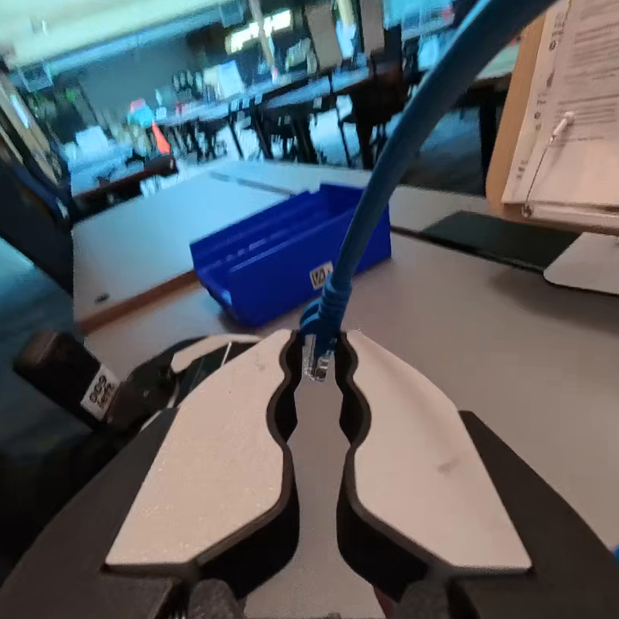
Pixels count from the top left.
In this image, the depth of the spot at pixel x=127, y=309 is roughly 85.0 cm.
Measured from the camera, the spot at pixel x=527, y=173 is 46.8 cm away.
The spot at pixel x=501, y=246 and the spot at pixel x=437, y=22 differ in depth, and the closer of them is the spot at pixel x=501, y=246.
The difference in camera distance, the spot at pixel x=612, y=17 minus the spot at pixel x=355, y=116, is -324.3 cm.
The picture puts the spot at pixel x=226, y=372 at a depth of 10.6 cm.
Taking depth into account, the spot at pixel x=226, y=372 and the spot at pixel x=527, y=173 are 47.0 cm apart.
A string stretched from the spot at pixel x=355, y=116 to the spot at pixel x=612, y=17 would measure 348.3 cm.
